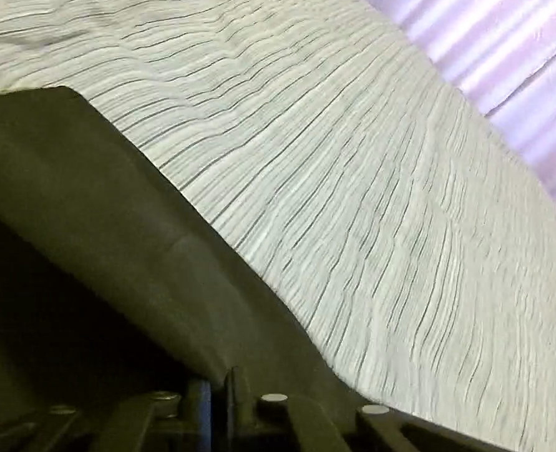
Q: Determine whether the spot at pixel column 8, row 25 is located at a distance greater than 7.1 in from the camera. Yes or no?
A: yes
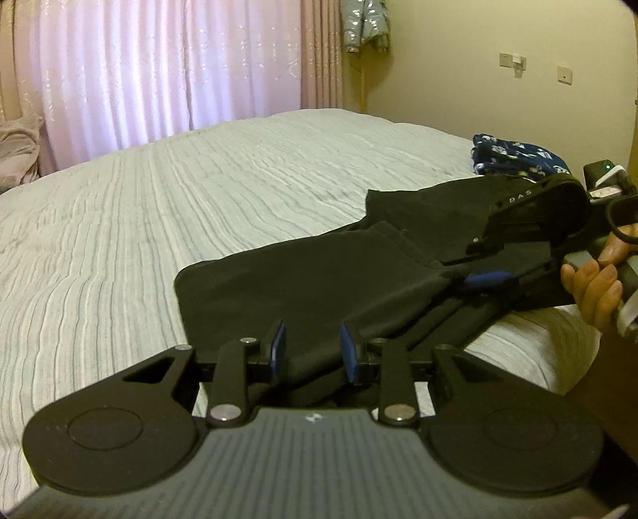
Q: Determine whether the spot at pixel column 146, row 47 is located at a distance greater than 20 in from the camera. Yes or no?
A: yes
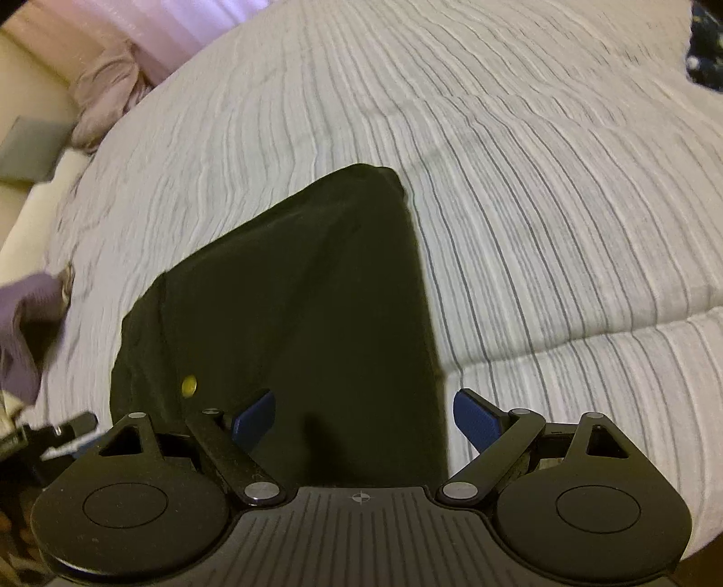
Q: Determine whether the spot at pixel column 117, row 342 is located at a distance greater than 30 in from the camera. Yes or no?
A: no
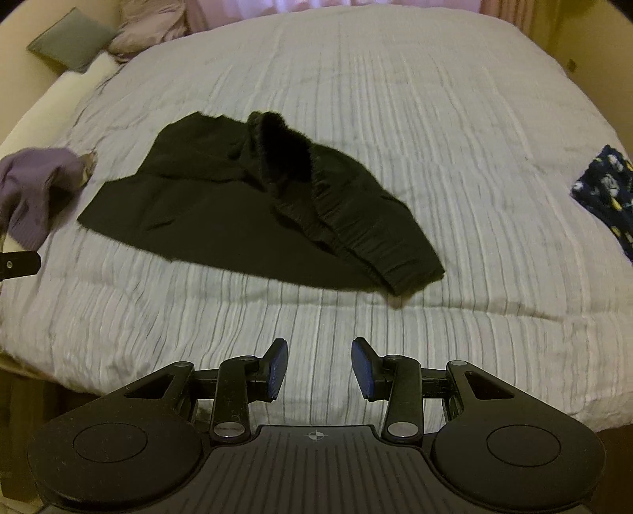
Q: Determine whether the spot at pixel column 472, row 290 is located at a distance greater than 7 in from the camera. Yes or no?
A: yes
